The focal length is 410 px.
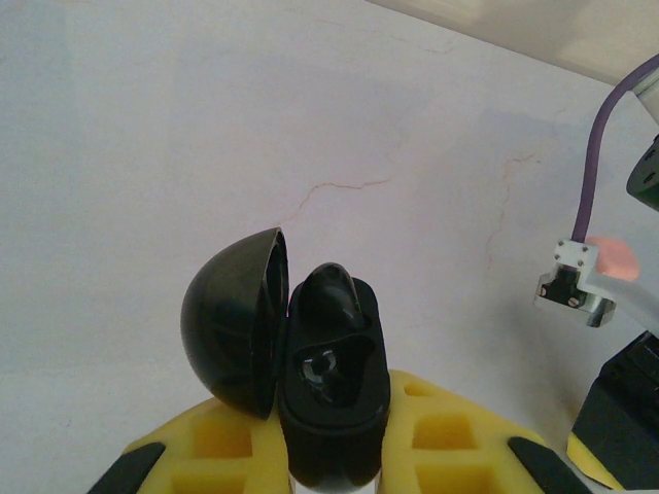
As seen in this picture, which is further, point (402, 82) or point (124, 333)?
point (402, 82)

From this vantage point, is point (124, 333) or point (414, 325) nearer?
point (124, 333)

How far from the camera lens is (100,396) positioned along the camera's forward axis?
180 mm

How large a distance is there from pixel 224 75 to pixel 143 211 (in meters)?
0.14

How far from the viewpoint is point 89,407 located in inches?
6.96

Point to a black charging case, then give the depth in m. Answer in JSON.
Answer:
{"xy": [334, 412], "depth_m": 0.067}

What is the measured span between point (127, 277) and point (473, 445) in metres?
0.20

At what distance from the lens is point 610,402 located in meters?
0.21

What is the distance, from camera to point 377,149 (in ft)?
1.14

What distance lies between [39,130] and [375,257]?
0.725 feet

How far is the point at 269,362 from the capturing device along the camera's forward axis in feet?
0.24

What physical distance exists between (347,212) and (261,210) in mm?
66

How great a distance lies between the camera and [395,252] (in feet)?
0.97

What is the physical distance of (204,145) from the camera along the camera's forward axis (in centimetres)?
27.5

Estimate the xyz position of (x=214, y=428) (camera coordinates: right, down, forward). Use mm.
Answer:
(-20, 31, 69)

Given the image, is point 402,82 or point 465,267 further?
point 402,82

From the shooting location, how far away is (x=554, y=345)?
1.033 ft

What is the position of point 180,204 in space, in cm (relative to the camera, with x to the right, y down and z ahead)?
(-9.1, -2.5, 24.5)
